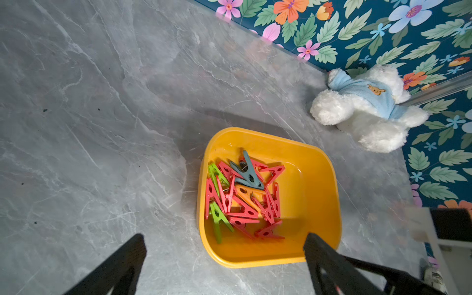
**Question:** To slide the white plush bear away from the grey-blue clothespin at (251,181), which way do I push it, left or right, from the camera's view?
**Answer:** right

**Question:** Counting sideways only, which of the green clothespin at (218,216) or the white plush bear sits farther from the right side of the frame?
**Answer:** the green clothespin

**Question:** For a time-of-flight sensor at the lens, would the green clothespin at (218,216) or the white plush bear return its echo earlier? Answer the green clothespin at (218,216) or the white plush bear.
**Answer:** the green clothespin

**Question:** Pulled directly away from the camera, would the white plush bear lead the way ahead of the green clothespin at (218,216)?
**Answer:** yes

